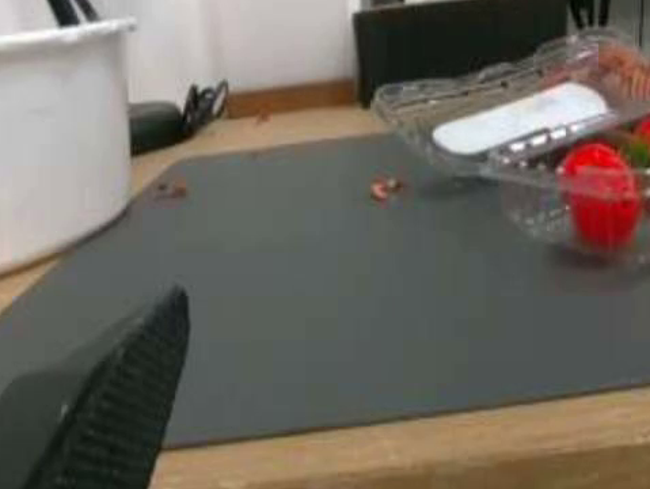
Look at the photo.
Q: How far is the spot at pixel <173, 86> from me, looking through this camera? [inches] Answer in JSON.
A: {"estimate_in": 32.4}
Q: How far does the spot at pixel <217, 25> lie from the point of view of this shot? [inches] Answer in JSON.
A: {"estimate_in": 30.4}
Q: Would you say the spot at pixel <223, 473> or the spot at pixel <159, 355> is farther from the camera? Answer in JSON.
A: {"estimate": "spot at pixel <223, 473>"}
Q: Which one is closer to the lens, the spot at pixel <300, 75> or the spot at pixel <593, 395>, in this image? Answer in JSON.
A: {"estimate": "spot at pixel <593, 395>"}
Q: What's the depth of the spot at pixel <558, 177> in this frame? [inches] Answer in JSON.
A: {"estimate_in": 10.0}
